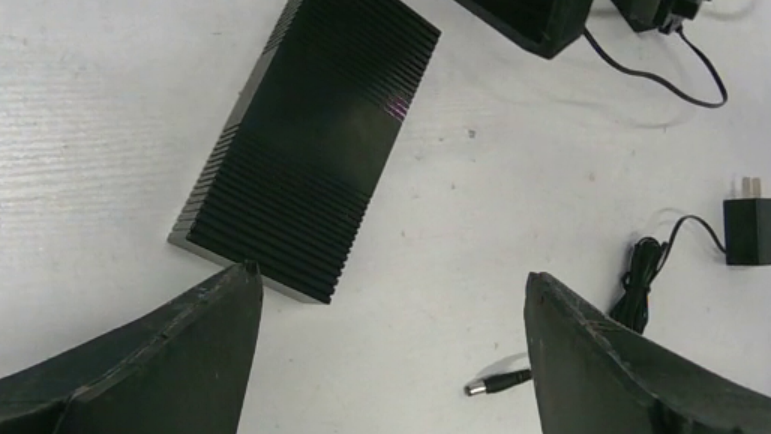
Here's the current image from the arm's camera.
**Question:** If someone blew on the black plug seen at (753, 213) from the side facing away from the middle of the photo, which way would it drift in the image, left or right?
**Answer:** left

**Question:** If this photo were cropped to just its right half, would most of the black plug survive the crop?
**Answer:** yes

